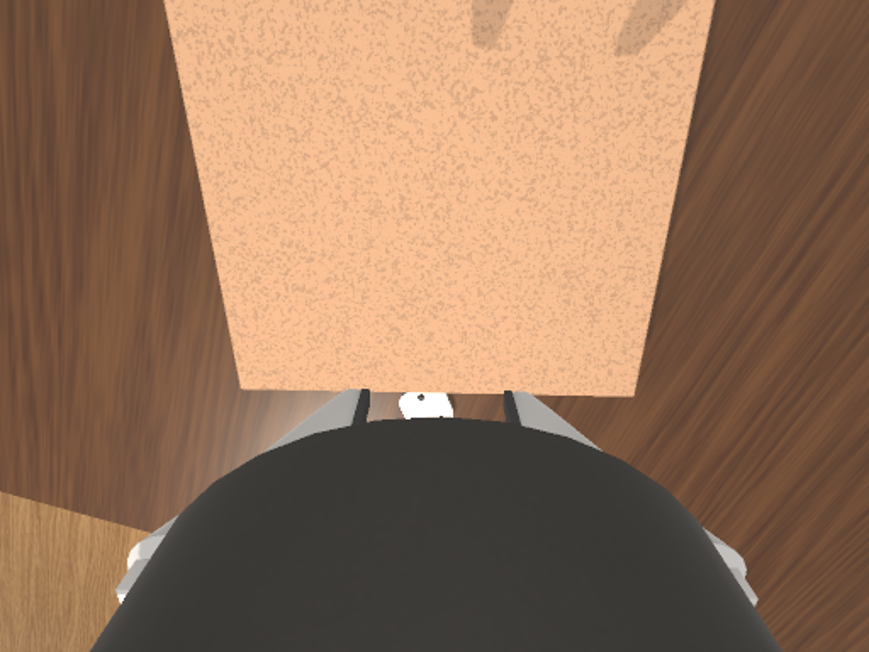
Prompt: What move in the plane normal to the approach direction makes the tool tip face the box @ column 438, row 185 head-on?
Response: right 1 millimetre, up 46 millimetres

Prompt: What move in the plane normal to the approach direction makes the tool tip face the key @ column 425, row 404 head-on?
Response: left 6 millimetres, down 65 millimetres

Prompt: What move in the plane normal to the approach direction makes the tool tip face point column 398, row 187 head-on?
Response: left 15 millimetres, up 45 millimetres

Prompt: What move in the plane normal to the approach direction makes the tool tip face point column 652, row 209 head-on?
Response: right 83 millimetres, up 38 millimetres

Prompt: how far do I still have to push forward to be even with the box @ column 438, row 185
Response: 76 millimetres

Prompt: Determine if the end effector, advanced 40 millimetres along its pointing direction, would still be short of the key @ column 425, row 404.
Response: yes

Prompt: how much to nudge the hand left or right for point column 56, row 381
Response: left 201 millimetres

